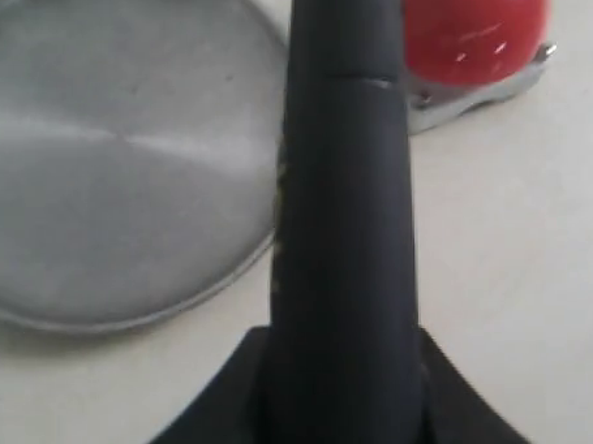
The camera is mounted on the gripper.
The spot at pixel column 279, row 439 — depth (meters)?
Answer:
0.080 meters.
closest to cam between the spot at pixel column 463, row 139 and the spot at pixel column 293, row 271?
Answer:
The spot at pixel column 293, row 271.
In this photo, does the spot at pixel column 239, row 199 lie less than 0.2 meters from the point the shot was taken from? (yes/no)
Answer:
No.
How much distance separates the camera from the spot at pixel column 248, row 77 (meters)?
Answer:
0.341 meters.
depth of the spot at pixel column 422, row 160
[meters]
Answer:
0.337 meters.
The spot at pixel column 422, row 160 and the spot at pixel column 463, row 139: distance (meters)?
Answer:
0.026 meters.
